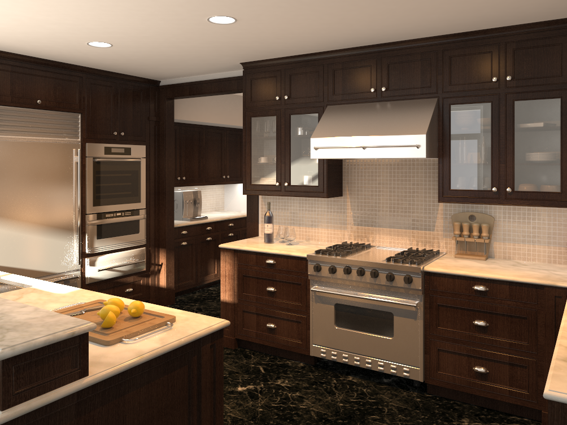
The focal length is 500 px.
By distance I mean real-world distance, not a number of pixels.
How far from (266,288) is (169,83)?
8.90 ft

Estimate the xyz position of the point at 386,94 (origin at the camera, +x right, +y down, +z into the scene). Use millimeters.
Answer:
(820, -937, 3896)

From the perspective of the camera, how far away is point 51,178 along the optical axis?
461cm

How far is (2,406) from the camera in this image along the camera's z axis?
151 cm

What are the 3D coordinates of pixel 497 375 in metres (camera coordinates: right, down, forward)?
(1.40, 1.06, 3.37)

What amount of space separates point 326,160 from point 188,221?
8.68ft

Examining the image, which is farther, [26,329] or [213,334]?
[213,334]

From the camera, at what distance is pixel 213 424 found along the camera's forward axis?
2349 millimetres

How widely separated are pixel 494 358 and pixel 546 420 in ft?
1.41

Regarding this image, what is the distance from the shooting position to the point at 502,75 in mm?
3436

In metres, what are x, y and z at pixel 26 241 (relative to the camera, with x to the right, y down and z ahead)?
(-2.28, 0.25, 4.46)

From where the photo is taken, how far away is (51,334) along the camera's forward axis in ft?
5.29

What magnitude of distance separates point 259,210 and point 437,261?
192 cm

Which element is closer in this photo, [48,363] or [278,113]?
[48,363]

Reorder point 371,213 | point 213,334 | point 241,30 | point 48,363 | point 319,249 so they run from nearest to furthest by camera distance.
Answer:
1. point 48,363
2. point 213,334
3. point 241,30
4. point 319,249
5. point 371,213

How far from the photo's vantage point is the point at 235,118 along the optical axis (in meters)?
6.78

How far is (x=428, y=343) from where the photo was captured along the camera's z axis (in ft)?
11.8

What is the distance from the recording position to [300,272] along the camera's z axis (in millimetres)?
4106

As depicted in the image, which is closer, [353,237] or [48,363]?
[48,363]

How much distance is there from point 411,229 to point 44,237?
129 inches

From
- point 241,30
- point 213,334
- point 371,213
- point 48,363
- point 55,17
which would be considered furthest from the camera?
point 371,213

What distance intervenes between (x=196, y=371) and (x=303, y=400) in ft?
5.13

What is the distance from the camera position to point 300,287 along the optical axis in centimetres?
413
